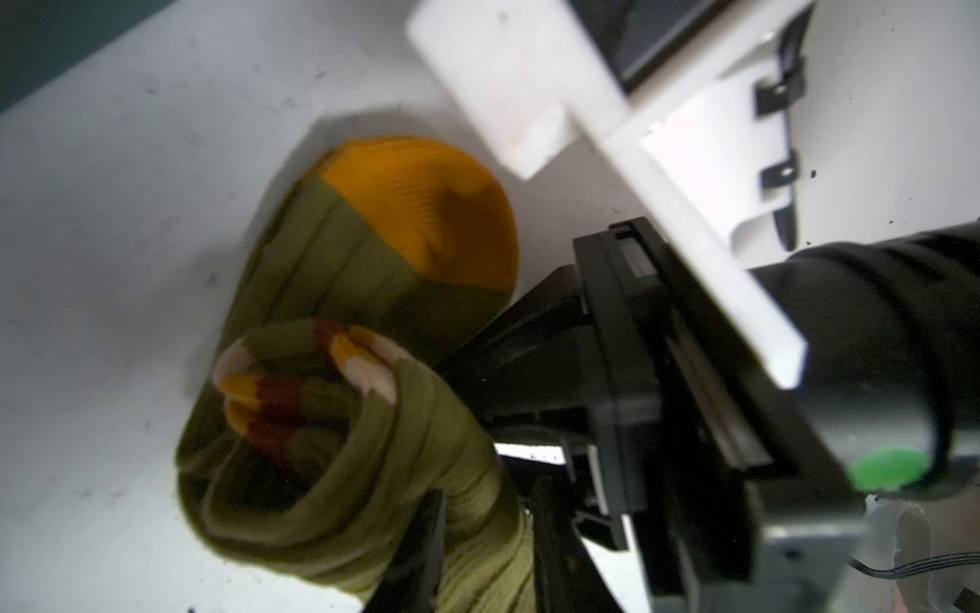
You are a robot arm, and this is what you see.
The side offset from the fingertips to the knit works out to 3.4 cm left.
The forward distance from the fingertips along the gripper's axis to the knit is 4.0 cm.
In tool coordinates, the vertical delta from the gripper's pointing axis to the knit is 5.4 cm up.
